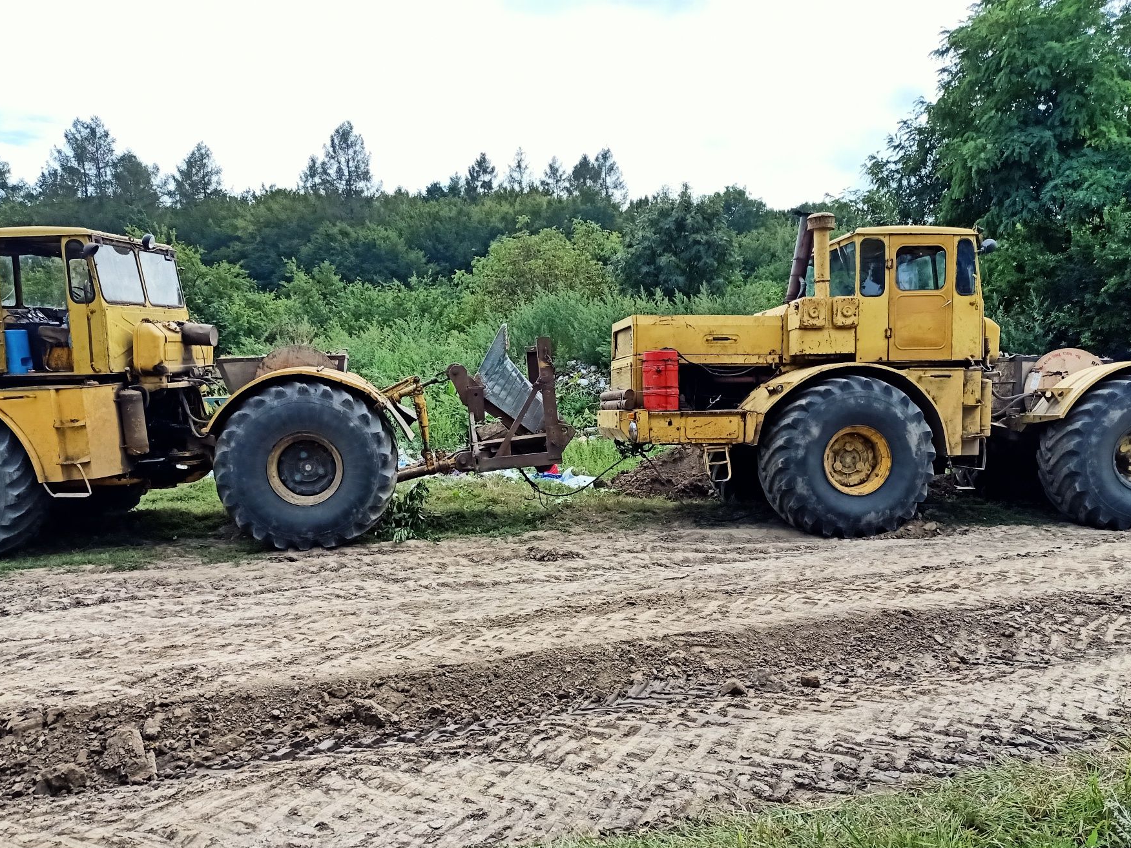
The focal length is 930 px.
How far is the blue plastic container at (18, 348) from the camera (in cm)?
721.1
